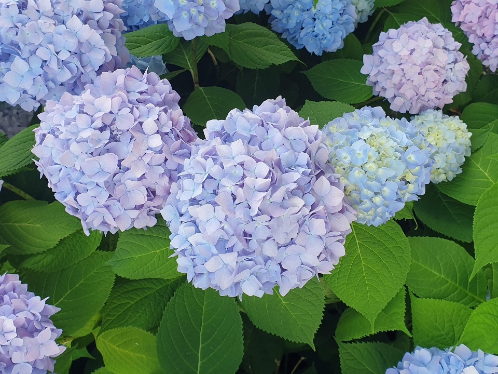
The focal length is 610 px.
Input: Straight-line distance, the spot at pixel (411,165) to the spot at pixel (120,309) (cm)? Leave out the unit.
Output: 34.1
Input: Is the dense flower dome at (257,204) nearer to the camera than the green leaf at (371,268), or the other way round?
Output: dense flower dome
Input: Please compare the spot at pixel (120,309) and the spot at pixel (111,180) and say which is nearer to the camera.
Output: spot at pixel (111,180)
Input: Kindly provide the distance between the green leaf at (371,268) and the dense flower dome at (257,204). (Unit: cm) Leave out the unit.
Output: 18.0
